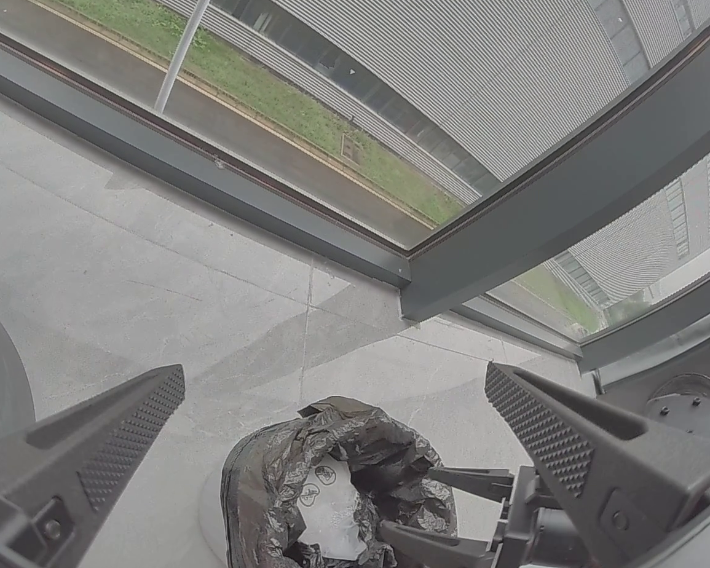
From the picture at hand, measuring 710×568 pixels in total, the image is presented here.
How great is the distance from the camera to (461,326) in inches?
37.80

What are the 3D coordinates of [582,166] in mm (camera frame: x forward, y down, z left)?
(507, -200, -439)

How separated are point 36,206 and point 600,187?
929mm

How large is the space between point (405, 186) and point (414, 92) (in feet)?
0.706

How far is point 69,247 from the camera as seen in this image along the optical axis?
13.97 inches

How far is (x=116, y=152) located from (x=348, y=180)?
45.0 cm

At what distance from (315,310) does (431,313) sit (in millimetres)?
302

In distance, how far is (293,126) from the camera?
1.675 ft

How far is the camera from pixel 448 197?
2.212ft

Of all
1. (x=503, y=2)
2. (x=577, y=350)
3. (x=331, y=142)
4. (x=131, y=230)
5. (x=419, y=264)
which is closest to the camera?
(x=503, y=2)

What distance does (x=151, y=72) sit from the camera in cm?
39.2

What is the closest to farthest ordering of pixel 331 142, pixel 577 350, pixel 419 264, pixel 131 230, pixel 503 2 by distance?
pixel 503 2
pixel 131 230
pixel 331 142
pixel 419 264
pixel 577 350

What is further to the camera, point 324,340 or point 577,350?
point 577,350

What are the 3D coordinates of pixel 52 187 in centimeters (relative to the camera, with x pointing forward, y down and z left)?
(35.1, -12.4, 46.8)

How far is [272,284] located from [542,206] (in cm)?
54.3

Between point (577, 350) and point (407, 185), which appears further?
point (577, 350)

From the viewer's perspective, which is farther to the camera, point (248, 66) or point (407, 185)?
point (407, 185)

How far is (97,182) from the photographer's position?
0.408 m

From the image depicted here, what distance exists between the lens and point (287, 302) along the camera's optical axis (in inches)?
23.26

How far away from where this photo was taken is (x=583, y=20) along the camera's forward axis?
329mm

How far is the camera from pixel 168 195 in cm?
49.4

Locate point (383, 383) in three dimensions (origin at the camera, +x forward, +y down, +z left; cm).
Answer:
(66.8, 20.7, -5.9)

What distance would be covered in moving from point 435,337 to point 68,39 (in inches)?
40.85
